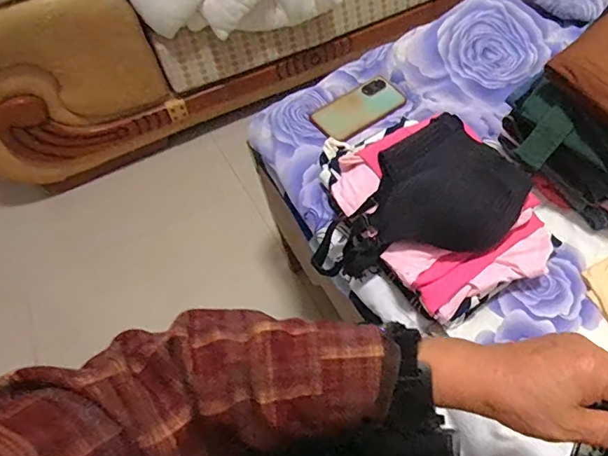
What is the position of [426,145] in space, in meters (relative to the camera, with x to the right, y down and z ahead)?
(0.157, -0.105, 0.595)

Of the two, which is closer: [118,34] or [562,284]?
[562,284]

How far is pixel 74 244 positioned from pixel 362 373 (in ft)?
5.095

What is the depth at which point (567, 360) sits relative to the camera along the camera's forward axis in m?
0.286

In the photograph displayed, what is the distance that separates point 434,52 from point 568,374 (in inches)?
26.88

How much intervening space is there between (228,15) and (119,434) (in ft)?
4.002

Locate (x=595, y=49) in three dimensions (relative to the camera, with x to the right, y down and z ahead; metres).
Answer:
(0.350, -0.214, 0.536)

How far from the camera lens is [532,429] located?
0.287 m

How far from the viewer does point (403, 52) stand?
2.806 feet

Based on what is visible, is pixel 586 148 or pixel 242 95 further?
pixel 242 95

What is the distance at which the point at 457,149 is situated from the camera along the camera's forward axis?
576 mm

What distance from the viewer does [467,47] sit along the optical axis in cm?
80.9

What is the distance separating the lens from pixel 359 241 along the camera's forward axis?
23.98 inches

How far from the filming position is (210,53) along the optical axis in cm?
136.3

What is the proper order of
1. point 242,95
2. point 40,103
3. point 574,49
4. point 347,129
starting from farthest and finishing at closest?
point 242,95, point 40,103, point 347,129, point 574,49

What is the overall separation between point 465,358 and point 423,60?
0.659m

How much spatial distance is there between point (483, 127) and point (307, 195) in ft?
1.026

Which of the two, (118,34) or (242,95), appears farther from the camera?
(242,95)

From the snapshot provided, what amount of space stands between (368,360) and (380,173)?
1.132ft

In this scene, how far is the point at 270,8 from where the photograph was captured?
1316 millimetres

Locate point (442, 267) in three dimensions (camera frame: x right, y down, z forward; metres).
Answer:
(0.168, 0.048, 0.567)

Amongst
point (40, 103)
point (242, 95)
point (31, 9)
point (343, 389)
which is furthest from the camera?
point (242, 95)

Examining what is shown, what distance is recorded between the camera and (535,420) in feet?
0.934
